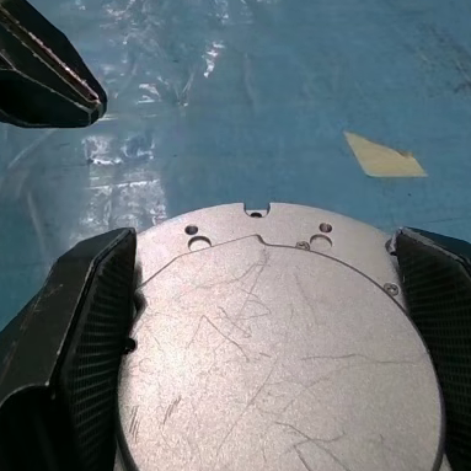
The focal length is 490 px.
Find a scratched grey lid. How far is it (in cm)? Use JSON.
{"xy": [278, 373], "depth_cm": 8.0}
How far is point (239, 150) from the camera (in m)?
0.195
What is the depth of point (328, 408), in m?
0.075
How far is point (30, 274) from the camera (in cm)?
14.7
